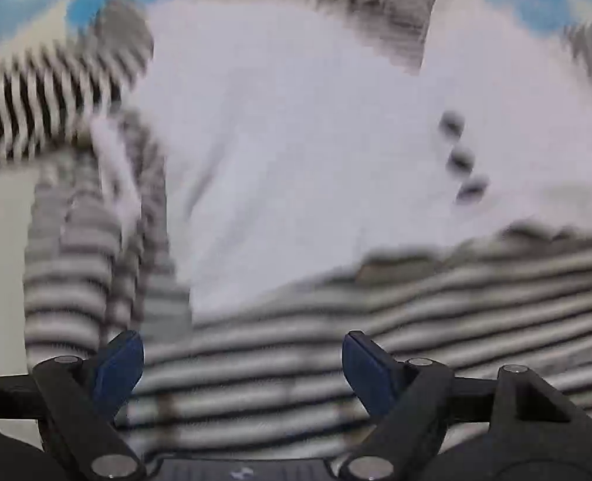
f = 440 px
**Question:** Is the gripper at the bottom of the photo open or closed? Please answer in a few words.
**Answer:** The gripper is open.

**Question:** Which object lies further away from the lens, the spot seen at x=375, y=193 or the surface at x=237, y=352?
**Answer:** the spot seen at x=375, y=193

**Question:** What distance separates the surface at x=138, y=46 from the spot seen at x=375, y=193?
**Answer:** approx. 0.265 metres

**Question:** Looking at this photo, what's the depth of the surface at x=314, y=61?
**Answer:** approx. 0.355 metres

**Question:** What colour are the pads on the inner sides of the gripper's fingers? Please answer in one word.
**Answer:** Blue

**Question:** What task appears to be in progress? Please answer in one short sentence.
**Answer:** The gripper appears to be handling or arranging a piece of clothing.

